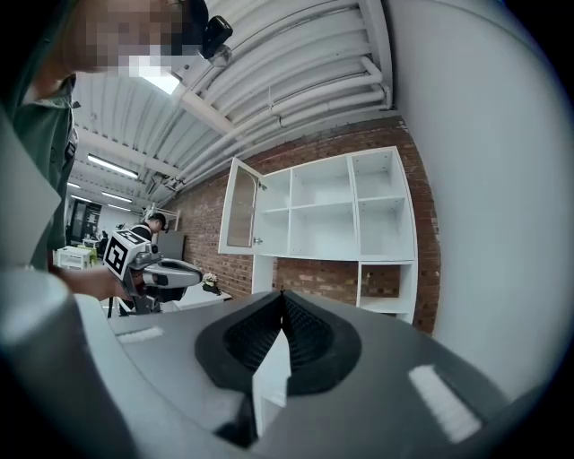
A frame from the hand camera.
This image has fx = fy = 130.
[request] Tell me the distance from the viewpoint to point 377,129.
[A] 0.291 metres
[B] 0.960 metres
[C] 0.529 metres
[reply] [B] 0.960 metres
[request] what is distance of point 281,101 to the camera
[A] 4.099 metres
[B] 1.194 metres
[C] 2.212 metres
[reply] [B] 1.194 metres
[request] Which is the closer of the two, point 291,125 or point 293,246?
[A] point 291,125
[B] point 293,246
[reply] [B] point 293,246
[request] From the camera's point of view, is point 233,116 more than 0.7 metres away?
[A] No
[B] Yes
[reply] [B] Yes
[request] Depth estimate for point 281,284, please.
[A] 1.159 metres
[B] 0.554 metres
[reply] [A] 1.159 metres
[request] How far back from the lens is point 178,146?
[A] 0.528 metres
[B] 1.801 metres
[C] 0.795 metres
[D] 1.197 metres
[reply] [B] 1.801 metres
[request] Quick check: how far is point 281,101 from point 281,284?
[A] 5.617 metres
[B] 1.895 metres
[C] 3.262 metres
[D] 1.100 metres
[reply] [B] 1.895 metres
